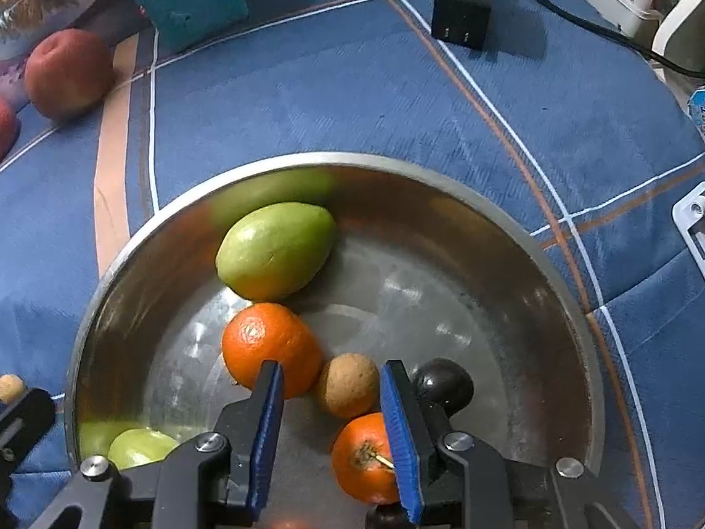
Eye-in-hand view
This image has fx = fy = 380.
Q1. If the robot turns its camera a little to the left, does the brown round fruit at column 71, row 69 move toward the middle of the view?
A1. yes

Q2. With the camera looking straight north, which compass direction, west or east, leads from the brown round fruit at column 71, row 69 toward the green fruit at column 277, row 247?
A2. east

